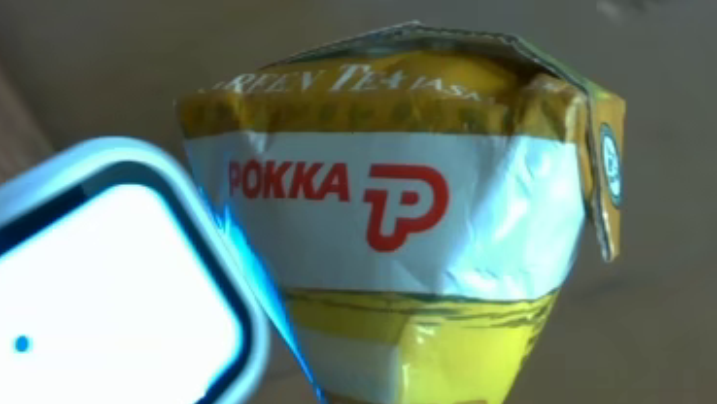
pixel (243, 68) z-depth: 246 mm
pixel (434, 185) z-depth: 66 mm
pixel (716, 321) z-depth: 232 mm
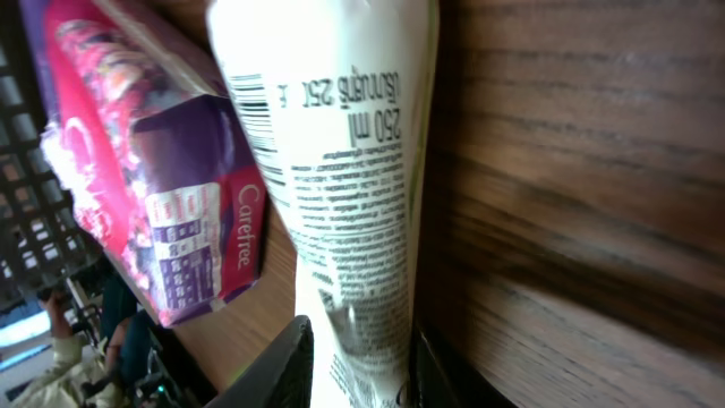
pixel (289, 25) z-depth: 63 mm
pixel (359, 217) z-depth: 74 mm
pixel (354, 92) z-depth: 66 mm
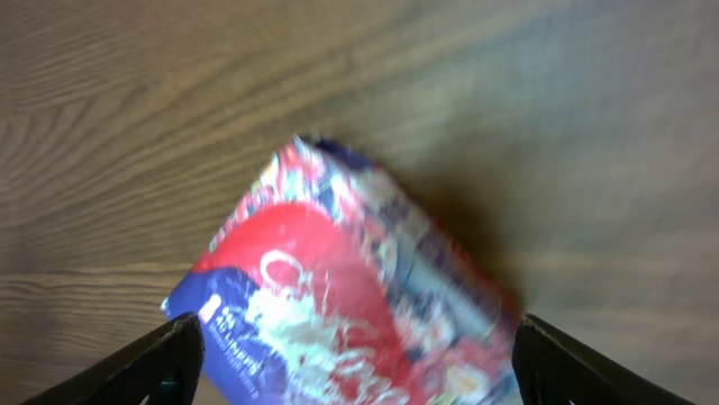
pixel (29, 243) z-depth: 293 mm
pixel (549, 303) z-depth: 171 mm
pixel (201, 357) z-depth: 95 mm
